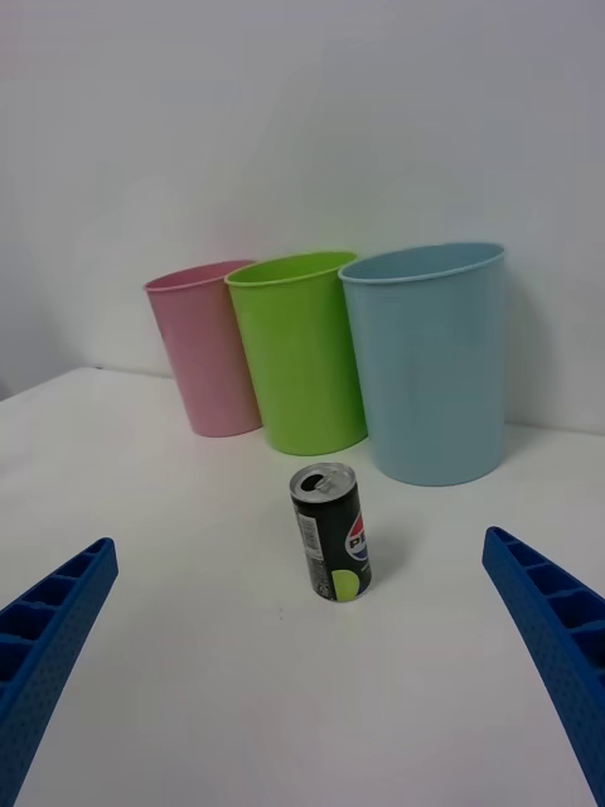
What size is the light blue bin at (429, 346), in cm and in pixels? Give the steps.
Real size ≈ 26.4 cm
Edge pixels: (421, 247), (421, 484)
Size in the image = 484 - 247 = 237 px
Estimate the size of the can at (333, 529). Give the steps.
Real size ≈ 11.3 cm
Edge pixels: (317, 463), (350, 599)
Size in the image = √((350 - 317)² + (599 - 463)²) = 140 px
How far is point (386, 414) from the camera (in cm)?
50.8
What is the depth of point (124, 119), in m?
0.752
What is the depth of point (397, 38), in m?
0.497
